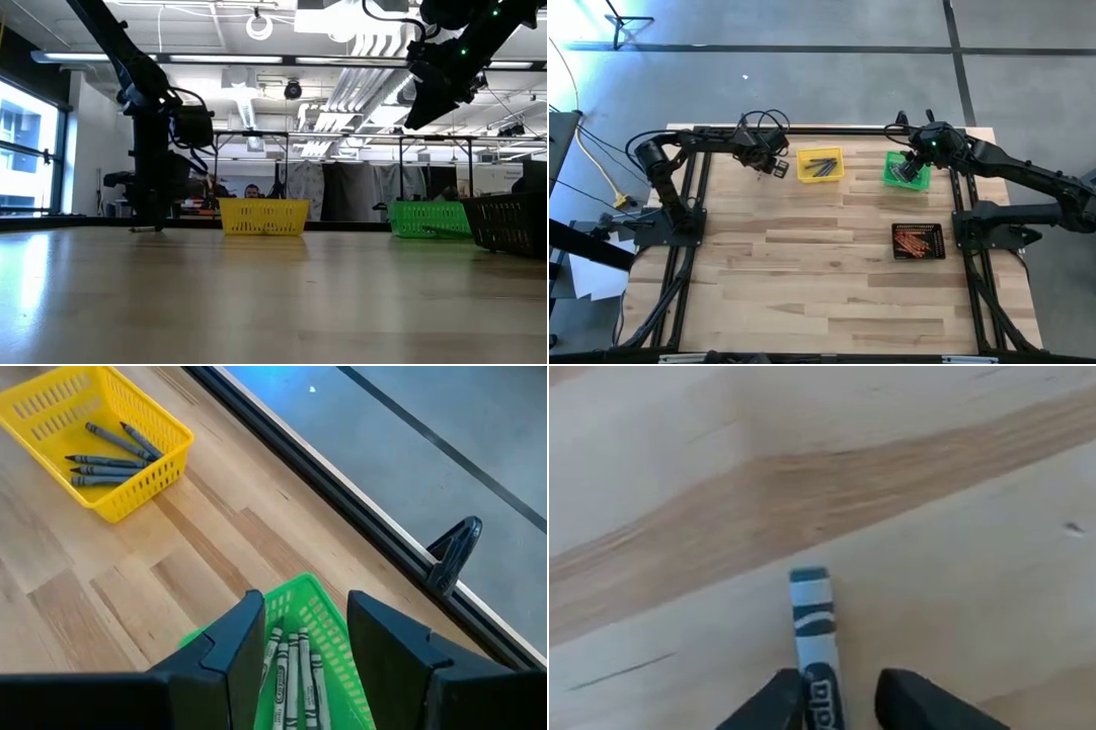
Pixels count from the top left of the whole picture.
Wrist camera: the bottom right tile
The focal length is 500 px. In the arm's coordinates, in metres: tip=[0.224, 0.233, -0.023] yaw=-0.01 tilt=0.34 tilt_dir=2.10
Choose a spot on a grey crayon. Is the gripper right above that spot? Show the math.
Grey crayon: at (820, 697)
Where the gripper would land: (854, 694)
Offset right in the image ≈ -0.005 m
Offset up in the image ≈ 0.003 m
Image right, in the arm's axes = (cos(yaw), sin(yaw)) = (cos(-0.01), sin(-0.01)) = (1.000, -0.010)
Image up, in the arm's axes = (-sin(yaw), cos(yaw)) = (0.010, 1.000)
Move = offset right × image right + offset up × image up = -0.005 × (1.000, -0.010) + 0.003 × (0.010, 1.000) = (-0.005, 0.003) m
New position = tip + move = (0.224, 0.233) + (-0.005, 0.003) = (0.219, 0.236) m
Distance to move = √((-0.005)² + 0.003²) = 0.006 m
Lined up (within 0.02 m)? 0.006 < 0.02, so yes
